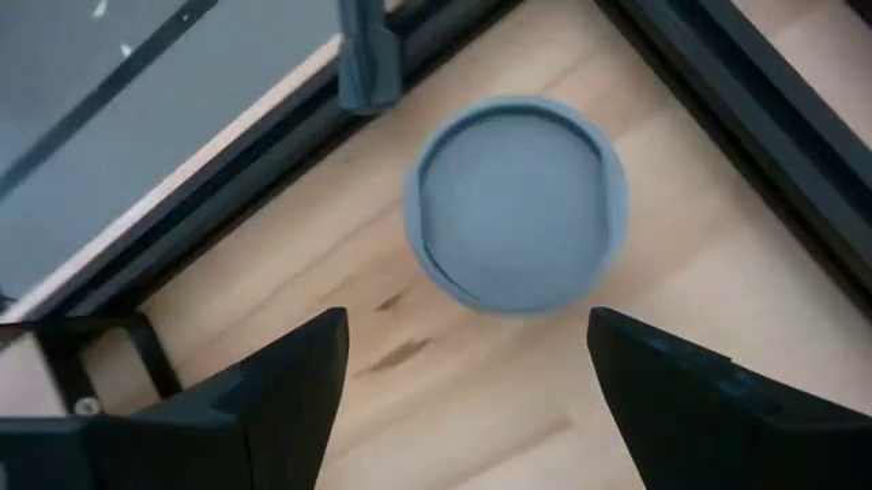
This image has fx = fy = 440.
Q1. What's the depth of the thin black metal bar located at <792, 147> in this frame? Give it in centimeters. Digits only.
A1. 13.8

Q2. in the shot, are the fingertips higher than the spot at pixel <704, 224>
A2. no

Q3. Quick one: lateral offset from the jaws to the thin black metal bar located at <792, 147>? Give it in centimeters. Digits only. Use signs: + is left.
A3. -10.3

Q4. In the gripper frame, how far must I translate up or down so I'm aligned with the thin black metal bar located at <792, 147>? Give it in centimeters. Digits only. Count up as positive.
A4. 3.7

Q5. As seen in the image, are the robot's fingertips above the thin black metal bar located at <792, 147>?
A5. no

